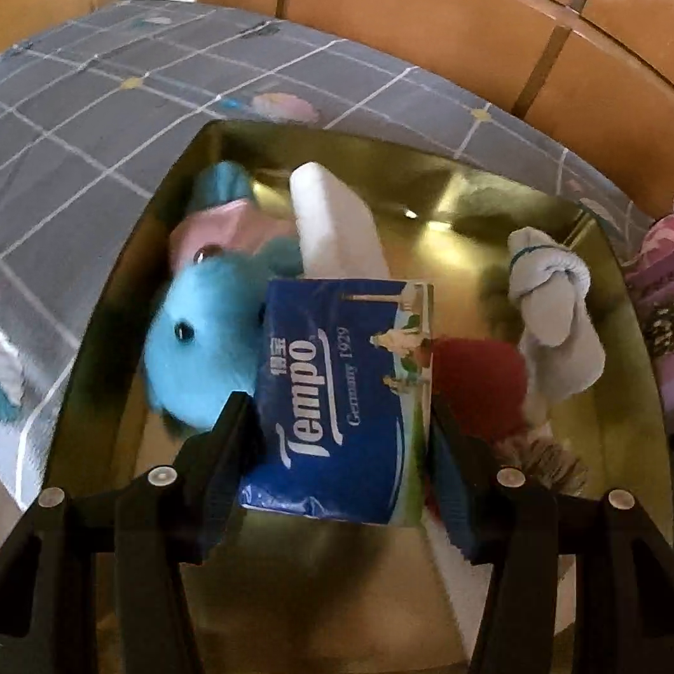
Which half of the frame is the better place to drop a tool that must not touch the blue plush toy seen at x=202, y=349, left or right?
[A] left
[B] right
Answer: [B] right
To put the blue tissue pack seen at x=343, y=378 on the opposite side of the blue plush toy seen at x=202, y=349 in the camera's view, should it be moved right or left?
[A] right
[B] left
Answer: [B] left
